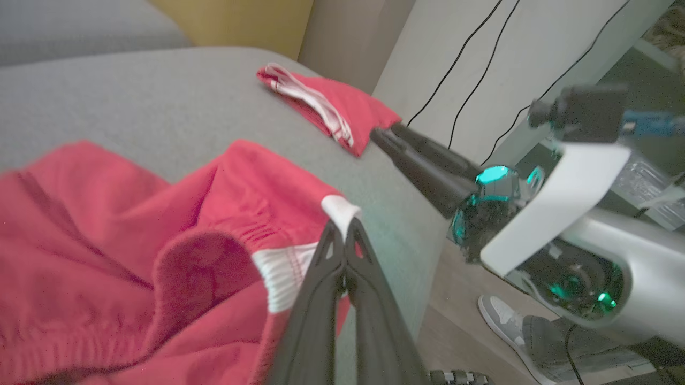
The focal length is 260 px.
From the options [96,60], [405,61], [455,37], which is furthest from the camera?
[405,61]

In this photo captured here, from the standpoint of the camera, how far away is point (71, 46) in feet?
1.261

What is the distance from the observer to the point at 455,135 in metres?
0.929

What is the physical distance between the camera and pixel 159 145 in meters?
0.235

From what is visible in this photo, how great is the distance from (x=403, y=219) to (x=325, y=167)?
11.4 cm

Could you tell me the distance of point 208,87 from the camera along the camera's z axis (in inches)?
13.38

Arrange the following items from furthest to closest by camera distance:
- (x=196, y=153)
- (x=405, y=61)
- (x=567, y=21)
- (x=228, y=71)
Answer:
(x=405, y=61), (x=567, y=21), (x=228, y=71), (x=196, y=153)

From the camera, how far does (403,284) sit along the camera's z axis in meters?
0.255

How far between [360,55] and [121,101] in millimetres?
642

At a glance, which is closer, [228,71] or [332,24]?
[228,71]

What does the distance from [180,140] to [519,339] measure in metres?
0.716

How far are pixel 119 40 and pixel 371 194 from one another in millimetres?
530

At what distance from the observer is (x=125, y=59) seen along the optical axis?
32.6cm

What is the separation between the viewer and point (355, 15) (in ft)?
2.266

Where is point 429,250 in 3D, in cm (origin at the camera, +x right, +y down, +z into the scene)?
(10.1, 5.3, 30.2)

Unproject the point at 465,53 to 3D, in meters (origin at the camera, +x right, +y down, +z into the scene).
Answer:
(0.379, -0.464, 0.786)

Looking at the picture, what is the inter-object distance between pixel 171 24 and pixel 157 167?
55.4cm

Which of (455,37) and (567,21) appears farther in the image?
(455,37)

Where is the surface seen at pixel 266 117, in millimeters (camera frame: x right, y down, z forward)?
(-98, -114, 339)

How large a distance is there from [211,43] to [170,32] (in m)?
0.082

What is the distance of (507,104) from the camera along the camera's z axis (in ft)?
2.631

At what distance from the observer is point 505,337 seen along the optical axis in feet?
1.825
